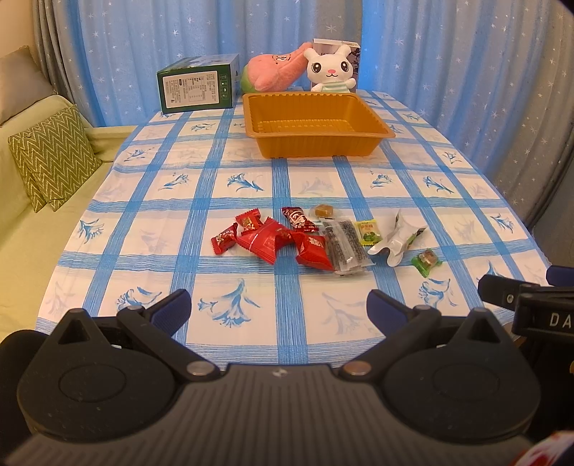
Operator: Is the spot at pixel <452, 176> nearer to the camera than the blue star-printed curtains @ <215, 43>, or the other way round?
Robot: The spot at pixel <452, 176> is nearer the lens.
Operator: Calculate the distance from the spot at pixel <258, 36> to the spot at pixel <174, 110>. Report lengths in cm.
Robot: 46.7 centimeters or so.
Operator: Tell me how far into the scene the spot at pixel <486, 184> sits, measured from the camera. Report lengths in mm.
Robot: It's about 449 millimeters away.
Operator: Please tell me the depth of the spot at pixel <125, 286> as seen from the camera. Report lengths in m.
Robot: Looks like 0.277 meters.
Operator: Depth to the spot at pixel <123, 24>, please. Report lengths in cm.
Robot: It's roughly 78.6 centimeters from the lens.
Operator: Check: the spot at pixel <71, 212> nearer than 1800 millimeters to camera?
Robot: yes
